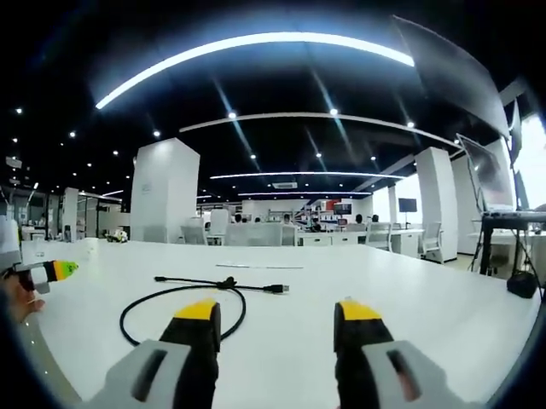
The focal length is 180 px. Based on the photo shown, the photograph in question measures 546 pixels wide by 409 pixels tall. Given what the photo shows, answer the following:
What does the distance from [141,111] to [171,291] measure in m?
3.423

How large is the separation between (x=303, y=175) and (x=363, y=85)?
343.0cm

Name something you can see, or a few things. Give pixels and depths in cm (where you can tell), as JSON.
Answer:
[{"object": "flat white strip", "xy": [256, 267], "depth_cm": 57.0}, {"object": "stand", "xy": [502, 223]}]

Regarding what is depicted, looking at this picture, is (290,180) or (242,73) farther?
(290,180)

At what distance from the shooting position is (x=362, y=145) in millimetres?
3694

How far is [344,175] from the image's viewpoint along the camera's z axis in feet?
17.070

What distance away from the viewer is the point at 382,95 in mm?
1998

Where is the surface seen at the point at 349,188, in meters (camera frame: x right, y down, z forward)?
(2.319, -0.898, 5.233)

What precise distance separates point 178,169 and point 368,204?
535.1cm

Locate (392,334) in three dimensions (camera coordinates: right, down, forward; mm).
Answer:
(143, 143, 148)

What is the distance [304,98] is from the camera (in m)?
2.423

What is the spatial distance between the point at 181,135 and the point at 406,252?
15.511ft

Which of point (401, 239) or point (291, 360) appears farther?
point (401, 239)

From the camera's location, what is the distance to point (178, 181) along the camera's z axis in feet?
9.766

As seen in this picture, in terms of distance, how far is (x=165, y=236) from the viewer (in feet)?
8.585

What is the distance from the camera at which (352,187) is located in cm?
525.6

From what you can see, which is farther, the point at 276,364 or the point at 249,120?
the point at 249,120

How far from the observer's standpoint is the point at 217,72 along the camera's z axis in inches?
69.72
